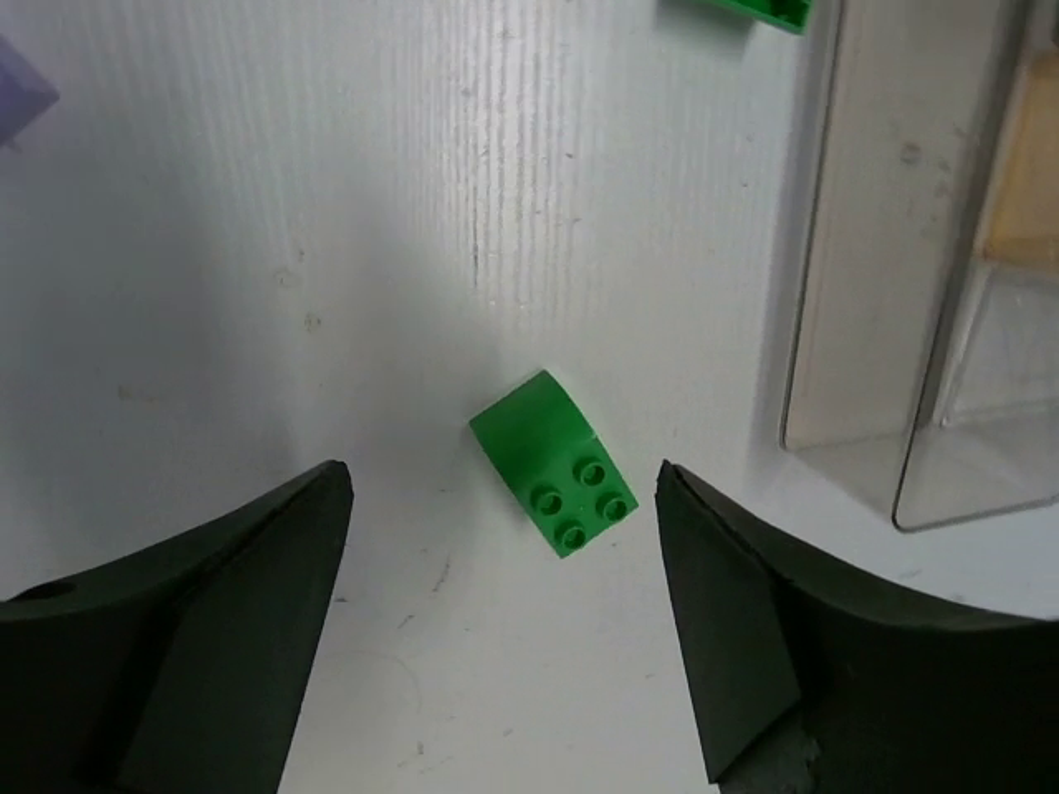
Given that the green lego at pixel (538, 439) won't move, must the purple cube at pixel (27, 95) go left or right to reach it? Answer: Right.
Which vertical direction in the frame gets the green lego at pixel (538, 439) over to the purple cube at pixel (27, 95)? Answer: Up.
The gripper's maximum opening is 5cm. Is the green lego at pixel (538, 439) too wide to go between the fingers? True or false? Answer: False.
